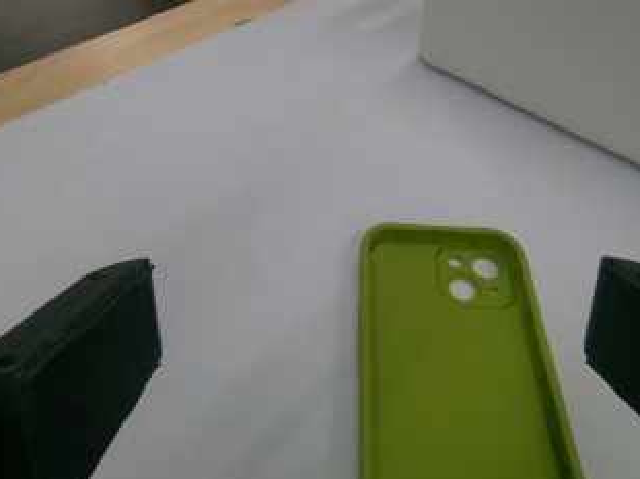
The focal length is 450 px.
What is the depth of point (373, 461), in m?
0.16
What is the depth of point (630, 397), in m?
0.07
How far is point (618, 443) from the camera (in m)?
0.17
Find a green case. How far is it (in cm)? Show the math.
Pixel: (466, 428)
Edges: (361, 358), (550, 358)
Size in the image = 550 - 361 = 189 px
Real size ≈ 7.5 cm
Depth = focal length * real size / size in the image = 450 * 7.5 / 189 = 17.9 cm
